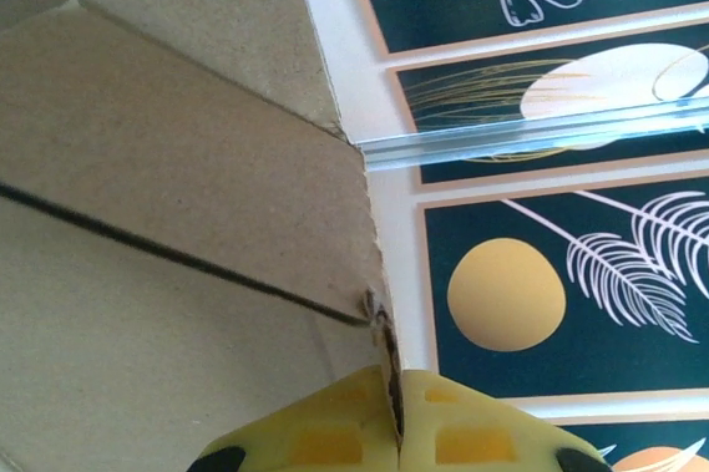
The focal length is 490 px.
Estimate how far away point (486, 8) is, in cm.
50.0
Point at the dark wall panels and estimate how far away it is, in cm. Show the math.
Position in the image: (551, 289)
Edges: (604, 188), (621, 391)
Size in the image = √((621 - 604)² + (391 - 188)²) = 204 px
Physical size ≈ 30.8 cm
Distance = focal length × physical size / size in the image = 490 × 30.8 / 204 = 74.0 cm
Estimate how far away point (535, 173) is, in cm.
80.6
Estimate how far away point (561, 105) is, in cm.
74.5
